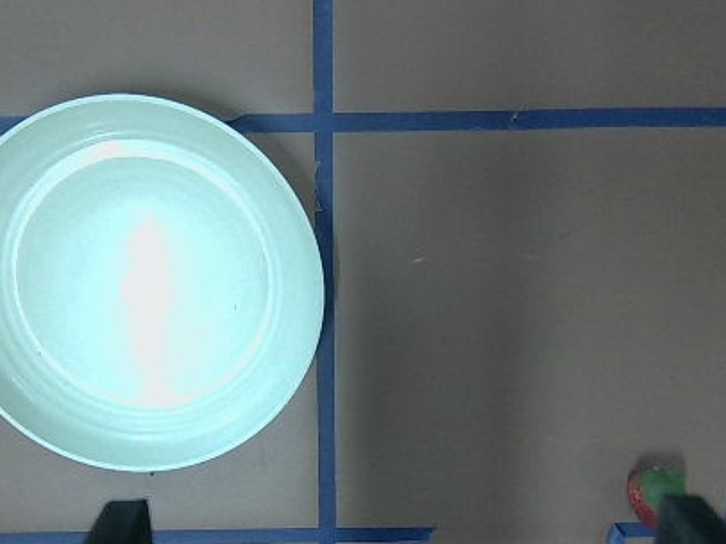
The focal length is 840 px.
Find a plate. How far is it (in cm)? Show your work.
Location: (131, 272)
Edges: (131, 95), (131, 469)
Apparent size = 469 - 95 = 374 px
True size ≈ 19.7 cm
Distance from the camera = focal length × true size / apparent size = 840 × 19.7 / 374 = 44.2 cm
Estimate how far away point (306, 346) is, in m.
0.445
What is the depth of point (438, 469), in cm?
48.3
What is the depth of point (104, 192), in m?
0.437
